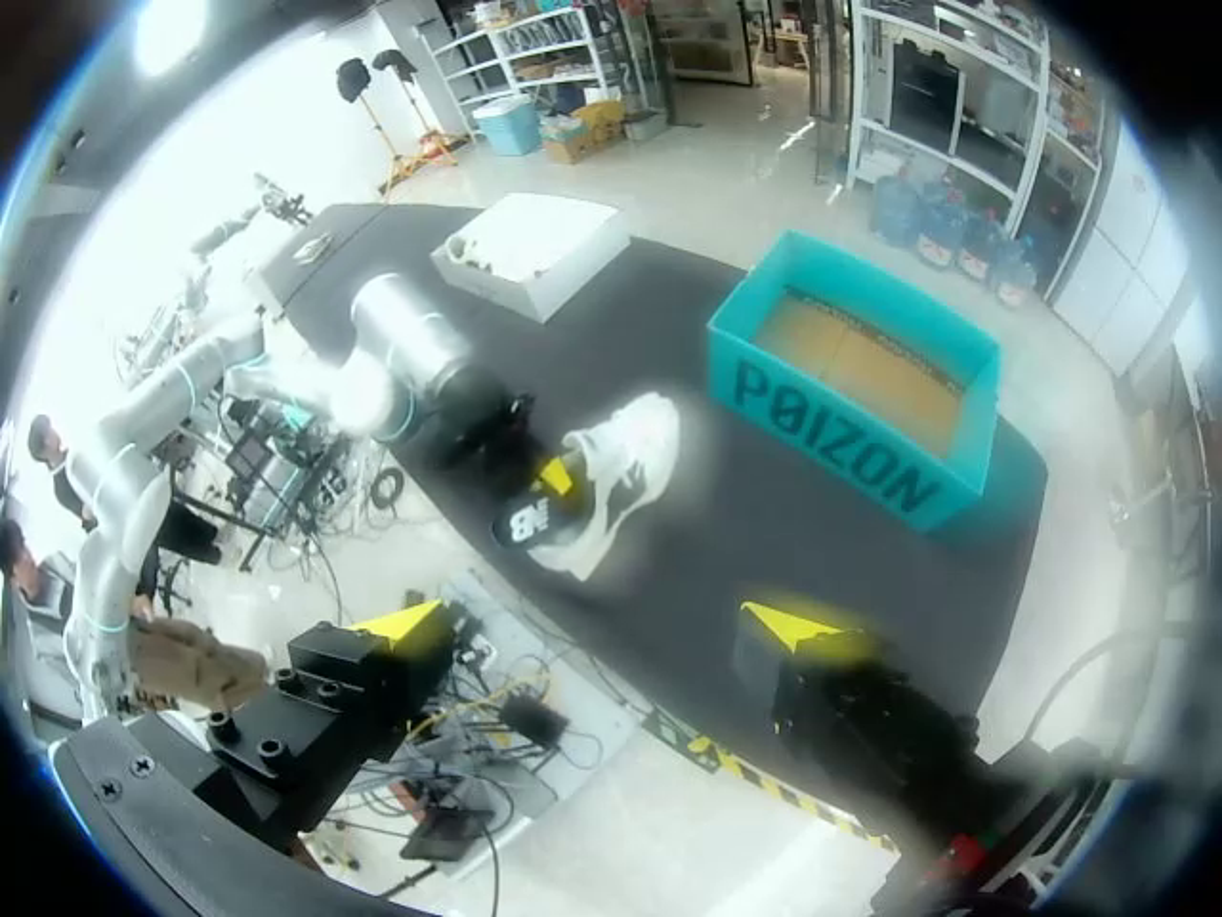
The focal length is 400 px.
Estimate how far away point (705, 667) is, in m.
0.45
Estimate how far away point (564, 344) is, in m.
0.72
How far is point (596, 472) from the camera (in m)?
0.47
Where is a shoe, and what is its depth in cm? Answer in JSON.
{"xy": [631, 453], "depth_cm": 50.2}
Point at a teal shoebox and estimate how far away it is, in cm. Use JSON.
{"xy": [923, 482], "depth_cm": 36.7}
